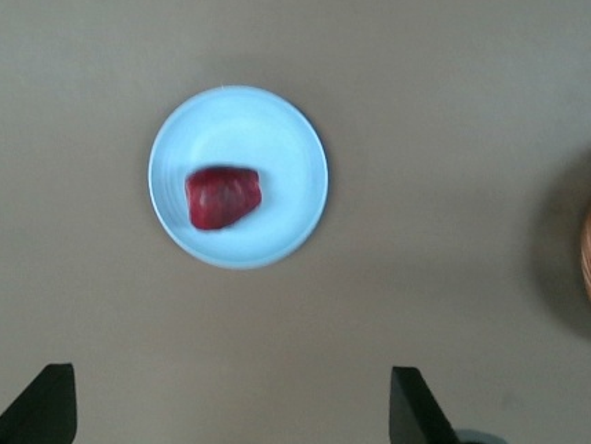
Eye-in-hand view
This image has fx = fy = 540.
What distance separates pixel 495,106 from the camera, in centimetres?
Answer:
59.6
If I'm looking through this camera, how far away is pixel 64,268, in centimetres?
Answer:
62.3
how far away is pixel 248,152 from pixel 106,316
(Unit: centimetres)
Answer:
26.2
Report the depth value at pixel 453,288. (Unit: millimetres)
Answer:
634
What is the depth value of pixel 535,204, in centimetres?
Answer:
61.7
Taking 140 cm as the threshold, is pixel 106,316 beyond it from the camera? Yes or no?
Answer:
no
